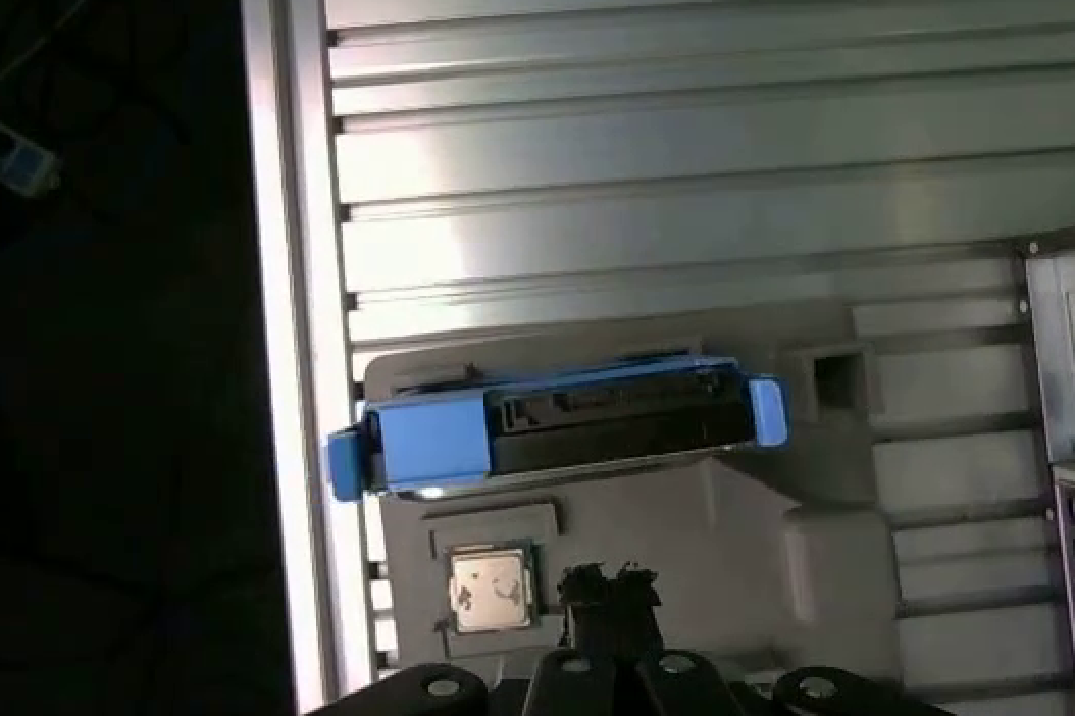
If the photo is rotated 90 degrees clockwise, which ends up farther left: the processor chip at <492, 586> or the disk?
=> The processor chip
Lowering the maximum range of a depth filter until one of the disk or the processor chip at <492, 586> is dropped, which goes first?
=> The processor chip
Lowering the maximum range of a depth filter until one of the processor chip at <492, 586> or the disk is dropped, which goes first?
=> The processor chip
